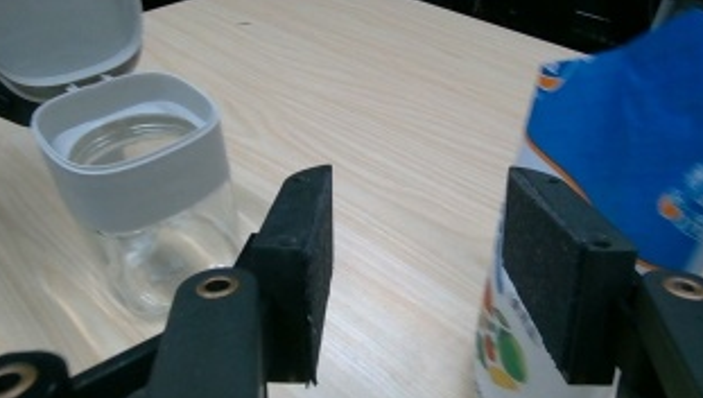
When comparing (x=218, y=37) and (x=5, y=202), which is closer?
(x=5, y=202)

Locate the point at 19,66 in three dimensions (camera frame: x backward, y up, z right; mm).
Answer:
(-242, 64, -161)

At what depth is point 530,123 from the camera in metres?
0.16

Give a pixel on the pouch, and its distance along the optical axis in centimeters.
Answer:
(665, 145), 11.1 centimeters

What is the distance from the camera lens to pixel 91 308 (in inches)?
10.86

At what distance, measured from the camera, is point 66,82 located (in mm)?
254

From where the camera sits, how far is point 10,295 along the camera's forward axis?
0.926ft

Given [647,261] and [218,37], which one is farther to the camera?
[218,37]

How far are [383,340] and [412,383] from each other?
0.090 ft

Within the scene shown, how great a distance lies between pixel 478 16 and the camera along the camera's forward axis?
194.3 centimetres

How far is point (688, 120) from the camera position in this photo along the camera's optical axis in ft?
0.35

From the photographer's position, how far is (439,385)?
246 millimetres

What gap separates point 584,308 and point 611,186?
65mm

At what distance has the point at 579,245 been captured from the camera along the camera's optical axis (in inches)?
2.93

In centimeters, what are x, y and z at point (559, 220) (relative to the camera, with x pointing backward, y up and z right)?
(-8.2, -0.4, 3.5)

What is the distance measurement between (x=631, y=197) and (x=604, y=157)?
0.052 ft

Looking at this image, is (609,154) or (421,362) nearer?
(609,154)

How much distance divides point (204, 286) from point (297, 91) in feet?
1.31
